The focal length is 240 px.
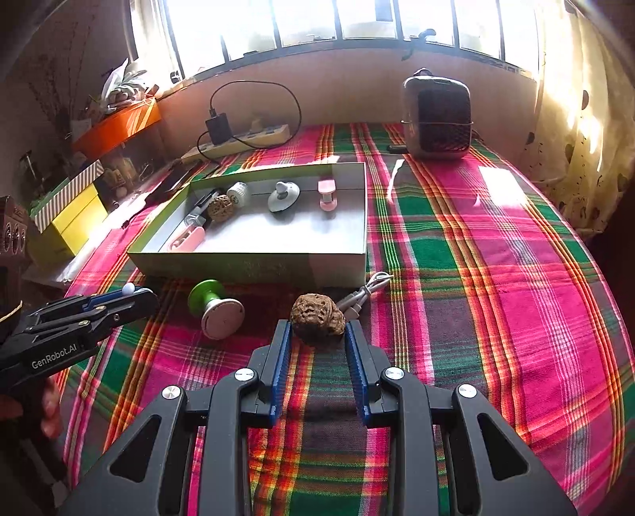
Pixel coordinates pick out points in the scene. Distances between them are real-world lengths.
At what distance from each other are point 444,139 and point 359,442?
378 millimetres

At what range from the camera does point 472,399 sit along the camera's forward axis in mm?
58

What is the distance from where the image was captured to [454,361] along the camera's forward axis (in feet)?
0.424

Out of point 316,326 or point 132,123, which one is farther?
point 132,123

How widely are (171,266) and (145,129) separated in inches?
20.55

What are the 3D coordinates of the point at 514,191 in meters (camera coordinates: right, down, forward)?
(0.283, -0.107, 0.250)

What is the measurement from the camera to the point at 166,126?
1.729 ft

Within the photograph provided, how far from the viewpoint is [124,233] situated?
0.321 meters

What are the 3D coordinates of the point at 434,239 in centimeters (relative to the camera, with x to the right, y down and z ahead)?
(10.9, -2.5, 20.5)

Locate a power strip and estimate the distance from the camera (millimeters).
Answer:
(238, 143), 454 millimeters

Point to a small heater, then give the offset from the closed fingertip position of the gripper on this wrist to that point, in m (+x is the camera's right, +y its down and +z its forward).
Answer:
[437, 115], offset (0.172, -0.251, 0.138)

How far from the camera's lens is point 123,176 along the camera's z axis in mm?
452

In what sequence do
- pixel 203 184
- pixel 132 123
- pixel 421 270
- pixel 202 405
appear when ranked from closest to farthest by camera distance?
1. pixel 202 405
2. pixel 421 270
3. pixel 203 184
4. pixel 132 123

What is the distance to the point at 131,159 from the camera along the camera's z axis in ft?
1.478

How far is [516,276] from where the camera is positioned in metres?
0.161

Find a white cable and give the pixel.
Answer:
[365,296]

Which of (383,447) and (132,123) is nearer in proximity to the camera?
(383,447)

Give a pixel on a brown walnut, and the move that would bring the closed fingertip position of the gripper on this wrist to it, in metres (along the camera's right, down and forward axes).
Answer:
(316, 318), offset (-0.001, -0.012, -0.017)

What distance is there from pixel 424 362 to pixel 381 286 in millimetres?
64

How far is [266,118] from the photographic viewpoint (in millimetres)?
522

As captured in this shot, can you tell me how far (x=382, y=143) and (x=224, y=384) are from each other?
1.466ft
